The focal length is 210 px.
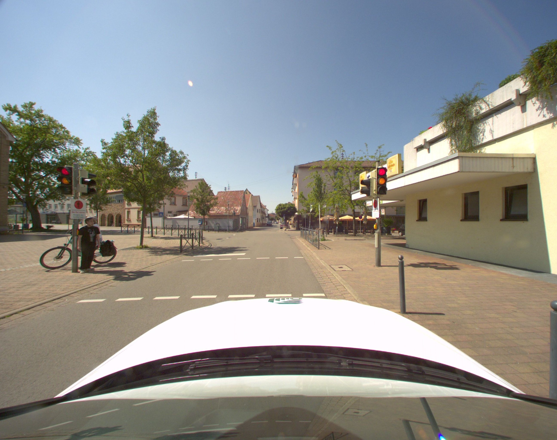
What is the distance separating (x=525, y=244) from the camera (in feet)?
18.9

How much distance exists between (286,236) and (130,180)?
569 inches

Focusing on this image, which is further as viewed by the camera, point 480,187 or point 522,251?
point 480,187

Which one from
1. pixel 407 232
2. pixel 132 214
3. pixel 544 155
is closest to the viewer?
pixel 544 155

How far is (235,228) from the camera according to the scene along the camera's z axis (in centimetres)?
3490

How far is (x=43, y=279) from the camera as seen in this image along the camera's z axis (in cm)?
551

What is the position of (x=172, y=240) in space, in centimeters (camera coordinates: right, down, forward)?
(-937, 186, 1775)

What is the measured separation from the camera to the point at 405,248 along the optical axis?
10047 mm

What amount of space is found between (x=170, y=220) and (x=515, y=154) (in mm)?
40546

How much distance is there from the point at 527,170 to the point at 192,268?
32.9ft

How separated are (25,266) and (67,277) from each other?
2.94 meters

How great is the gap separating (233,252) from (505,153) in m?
10.7

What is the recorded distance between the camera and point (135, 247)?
1208 centimetres

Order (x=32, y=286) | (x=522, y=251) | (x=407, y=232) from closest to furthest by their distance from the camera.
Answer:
(x=32, y=286) < (x=522, y=251) < (x=407, y=232)

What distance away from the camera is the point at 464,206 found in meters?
7.68

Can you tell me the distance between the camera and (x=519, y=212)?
6.02 meters

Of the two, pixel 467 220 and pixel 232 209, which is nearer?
pixel 467 220

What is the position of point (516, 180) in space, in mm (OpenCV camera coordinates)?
(6707, -1078, 5978)

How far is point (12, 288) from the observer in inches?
188

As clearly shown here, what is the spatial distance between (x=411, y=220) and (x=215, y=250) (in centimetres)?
1036

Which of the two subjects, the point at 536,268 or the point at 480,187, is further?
the point at 480,187

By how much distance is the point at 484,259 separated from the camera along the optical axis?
22.4 feet

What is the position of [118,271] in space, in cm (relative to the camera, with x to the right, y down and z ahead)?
(-511, 161, 650)
